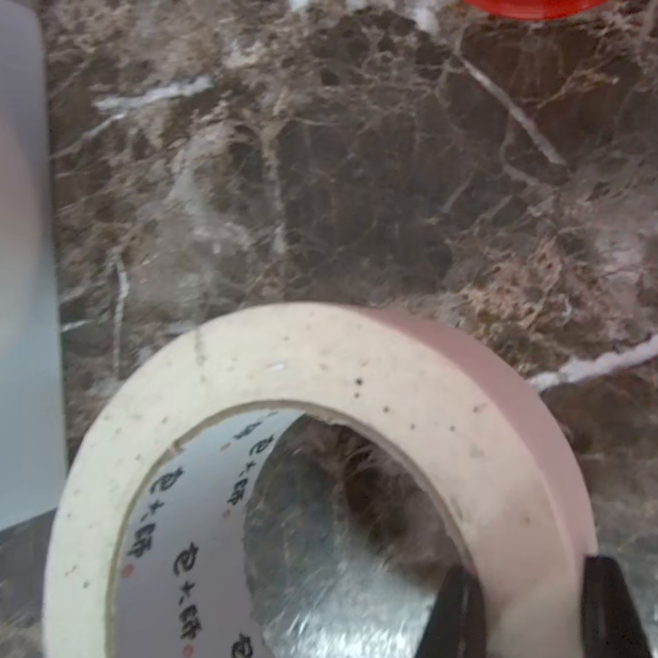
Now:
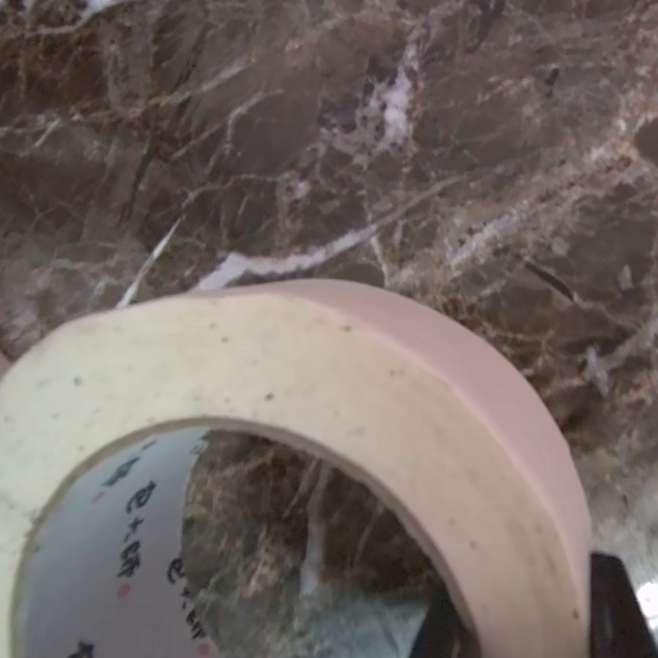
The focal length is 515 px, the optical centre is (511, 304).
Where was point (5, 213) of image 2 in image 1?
[649, 142]
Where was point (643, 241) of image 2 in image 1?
out of view
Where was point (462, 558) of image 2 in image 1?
moved
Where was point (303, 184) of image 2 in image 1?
out of view
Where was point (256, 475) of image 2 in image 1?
out of view
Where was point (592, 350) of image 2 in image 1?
out of view
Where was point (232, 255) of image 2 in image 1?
out of view
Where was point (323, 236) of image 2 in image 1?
out of view
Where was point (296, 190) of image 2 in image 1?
out of view
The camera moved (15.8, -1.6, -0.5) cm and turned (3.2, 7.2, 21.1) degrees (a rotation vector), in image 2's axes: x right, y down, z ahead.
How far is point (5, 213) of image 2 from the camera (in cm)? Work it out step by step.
Same point in image 1: (649, 142)
Lens distortion: small, but non-square pixels can throw off triangulation
Depth ≈ 15.6 cm
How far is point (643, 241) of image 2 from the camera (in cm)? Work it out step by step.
Same point in image 1: out of view, so can't triangulate
Depth ≈ 14.7 cm
